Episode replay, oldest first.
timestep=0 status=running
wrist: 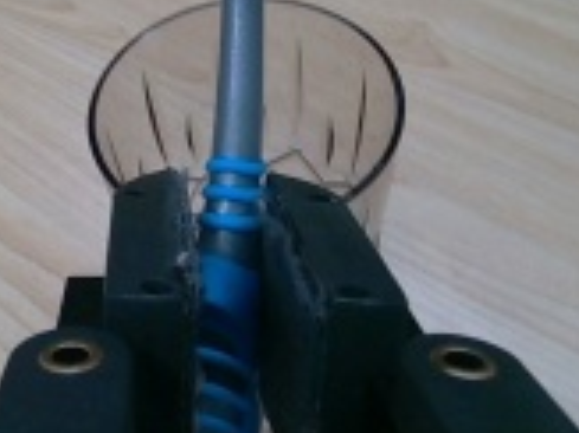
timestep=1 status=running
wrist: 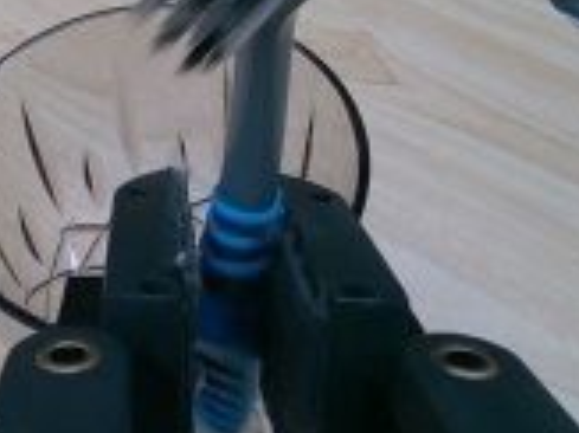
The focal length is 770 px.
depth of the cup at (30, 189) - 16.9 cm
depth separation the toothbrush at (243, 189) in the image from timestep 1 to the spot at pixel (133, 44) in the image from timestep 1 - 6.9 cm
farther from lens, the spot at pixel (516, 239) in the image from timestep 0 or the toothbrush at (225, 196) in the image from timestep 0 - The spot at pixel (516, 239) in the image from timestep 0
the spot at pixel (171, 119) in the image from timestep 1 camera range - 18.1 cm
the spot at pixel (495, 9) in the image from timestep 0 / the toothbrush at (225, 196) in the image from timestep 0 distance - 28.7 cm
